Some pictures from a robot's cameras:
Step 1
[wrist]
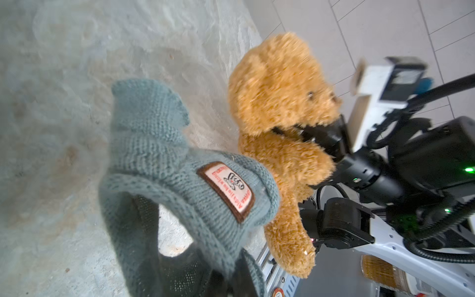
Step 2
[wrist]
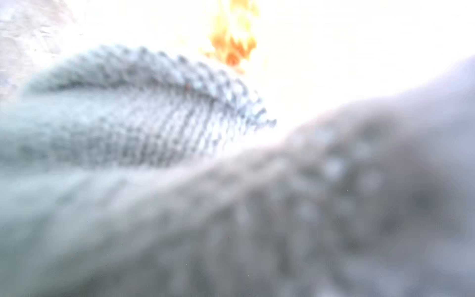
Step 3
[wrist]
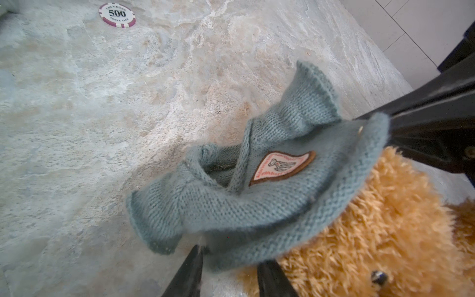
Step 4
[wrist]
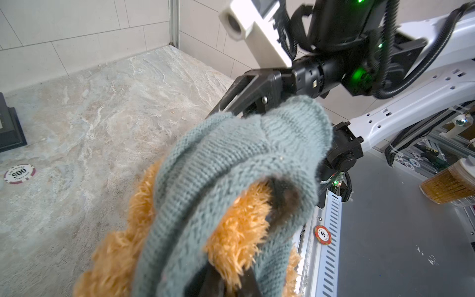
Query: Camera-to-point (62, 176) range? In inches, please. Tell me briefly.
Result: About 12.8 inches from the camera.
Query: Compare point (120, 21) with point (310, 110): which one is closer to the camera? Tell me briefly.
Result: That would be point (310, 110).
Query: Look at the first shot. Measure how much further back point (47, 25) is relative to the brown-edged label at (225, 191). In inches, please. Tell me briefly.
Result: Something like 5.1 inches.
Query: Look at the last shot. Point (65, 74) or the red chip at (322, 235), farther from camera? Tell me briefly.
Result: The farther one is point (65, 74).
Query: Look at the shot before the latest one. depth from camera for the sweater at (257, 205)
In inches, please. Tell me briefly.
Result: Somewhere near 3.1 inches.
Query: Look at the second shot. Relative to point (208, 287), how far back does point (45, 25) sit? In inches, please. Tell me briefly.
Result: 2.5 inches farther.
